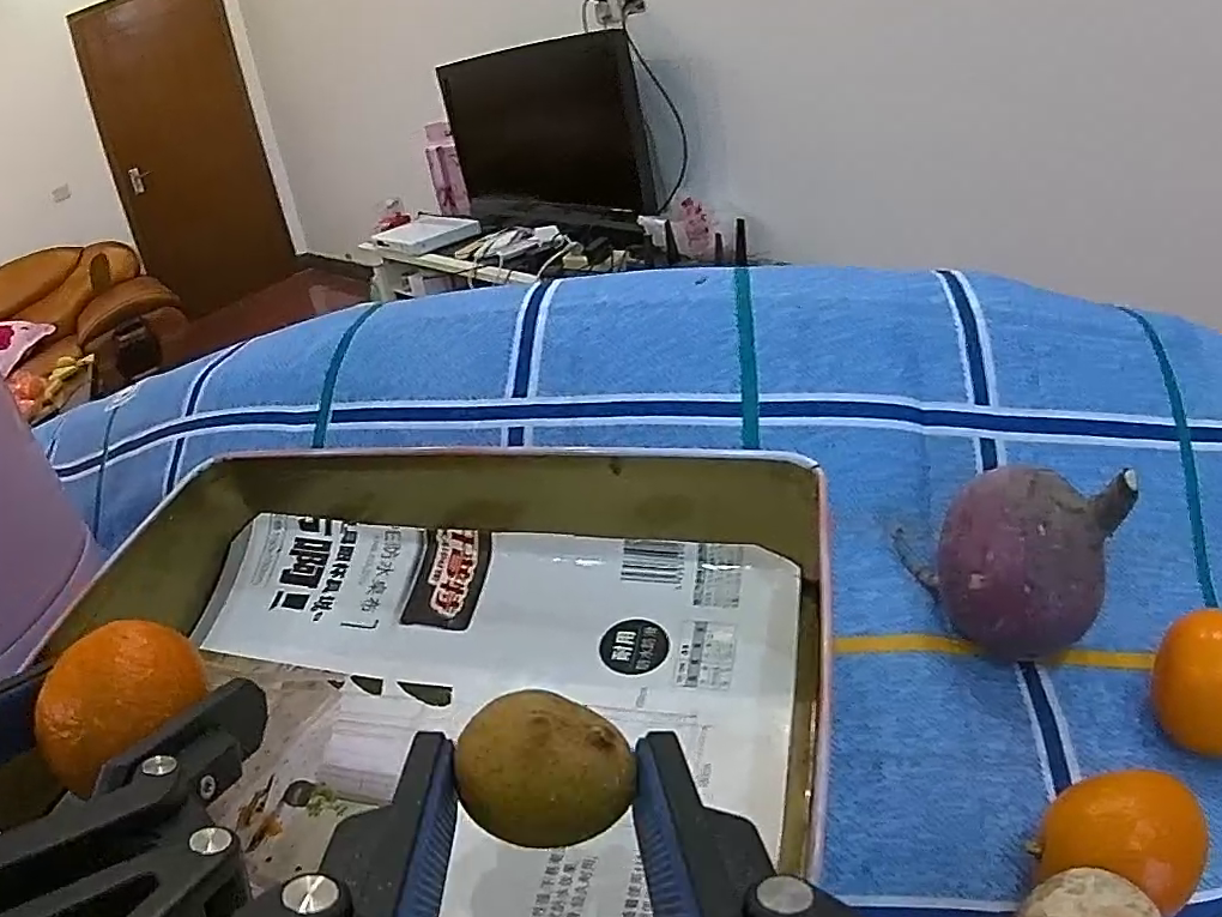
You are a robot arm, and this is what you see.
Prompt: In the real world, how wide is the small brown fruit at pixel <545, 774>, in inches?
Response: Approx. 1 inch.

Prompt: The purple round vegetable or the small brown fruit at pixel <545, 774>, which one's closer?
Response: The small brown fruit.

